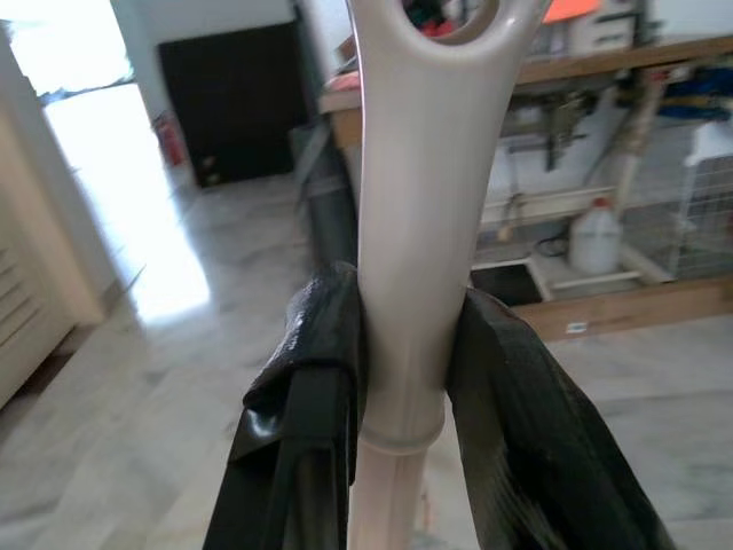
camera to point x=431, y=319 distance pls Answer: 8.4 cm
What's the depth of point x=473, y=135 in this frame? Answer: 7.1 cm
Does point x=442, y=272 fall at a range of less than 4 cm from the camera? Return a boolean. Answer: False
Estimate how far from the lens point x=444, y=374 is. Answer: 9.4 cm
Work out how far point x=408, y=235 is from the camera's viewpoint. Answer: 7.8 cm
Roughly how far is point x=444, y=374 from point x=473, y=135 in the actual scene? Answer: 4.7 cm
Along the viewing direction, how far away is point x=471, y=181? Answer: 7.6 cm
